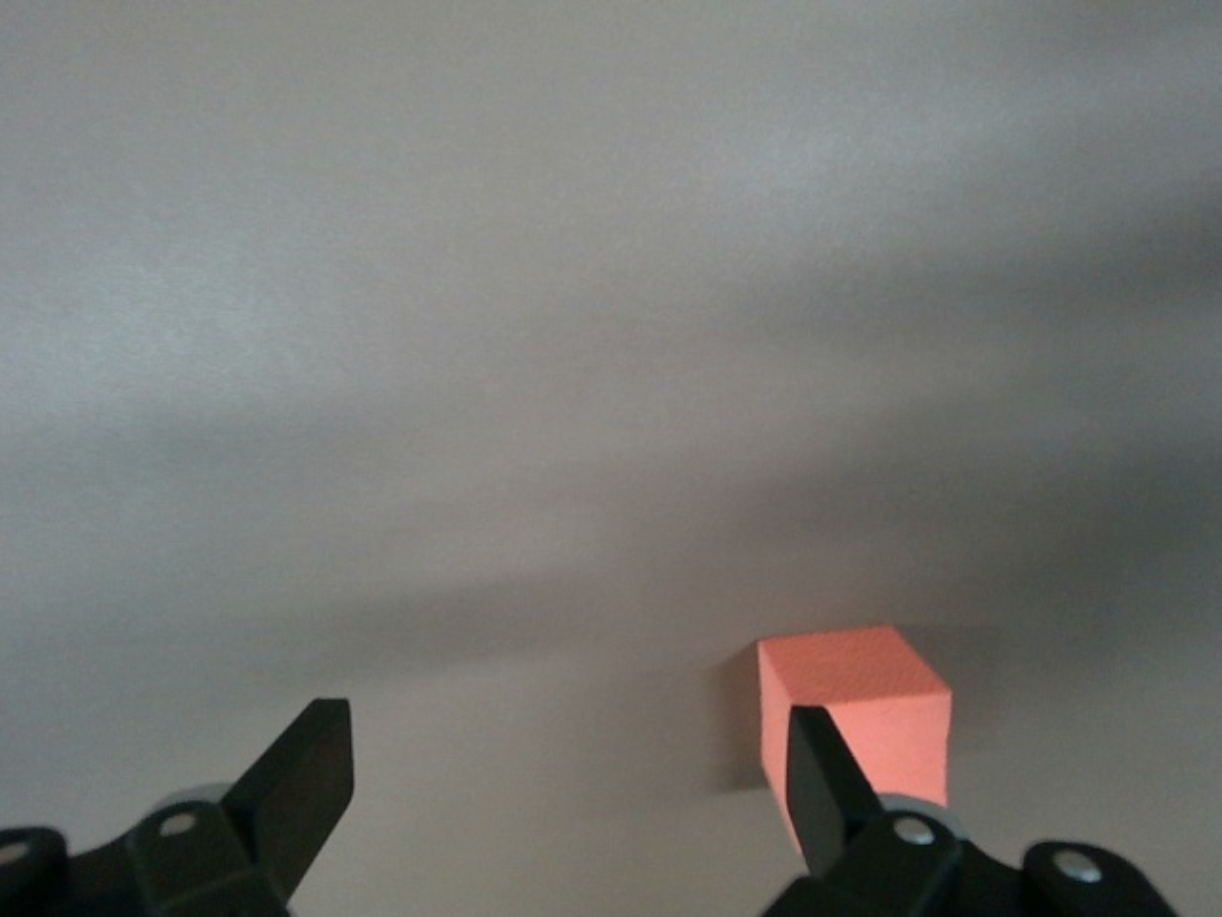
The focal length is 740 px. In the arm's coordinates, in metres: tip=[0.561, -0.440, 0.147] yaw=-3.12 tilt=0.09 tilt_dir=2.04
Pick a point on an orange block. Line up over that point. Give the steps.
Orange block: pixel (884, 698)
Where the gripper would land: (578, 551)
Gap right in the picture: about 0.113 m
Gap up in the picture: about -0.043 m
Picture right, in the arm's axes = (cos(yaw), sin(yaw)) = (cos(-3.12), sin(-3.12)) = (-1.000, -0.022)
Picture up, in the arm's axes = (-sin(yaw), cos(yaw)) = (0.022, -1.000)
Move = gap right * picture right + gap up * picture up = 0.113 * (-1.000, -0.022) + (-0.043) * (0.022, -1.000) = (-0.114, 0.041) m
Goal = tip + move = (0.561, -0.440) + (-0.114, 0.041) = (0.447, -0.399) m
Length of the move = sqrt((-0.114)^2 + 0.041^2) = 0.121 m
Lined up before moving (within 0.02 m)? 0.121 >= 0.02, so no
